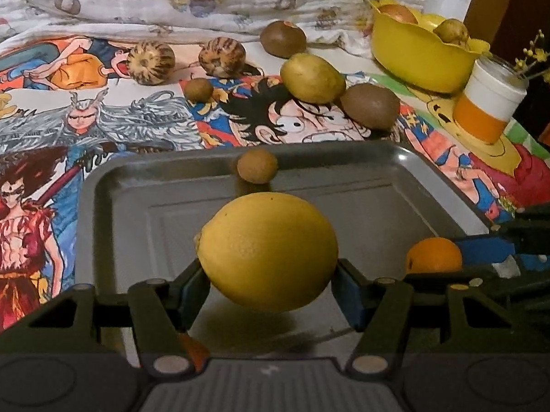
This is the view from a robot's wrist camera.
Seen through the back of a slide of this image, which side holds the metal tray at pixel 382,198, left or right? Left
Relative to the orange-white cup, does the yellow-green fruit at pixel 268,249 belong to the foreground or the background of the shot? The foreground
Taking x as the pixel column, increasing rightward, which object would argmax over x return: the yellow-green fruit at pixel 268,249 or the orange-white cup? The orange-white cup
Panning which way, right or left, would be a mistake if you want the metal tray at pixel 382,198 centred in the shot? Left
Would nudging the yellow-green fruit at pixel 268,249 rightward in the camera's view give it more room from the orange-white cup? No
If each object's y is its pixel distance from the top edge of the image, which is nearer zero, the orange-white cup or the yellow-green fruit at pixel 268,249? The orange-white cup
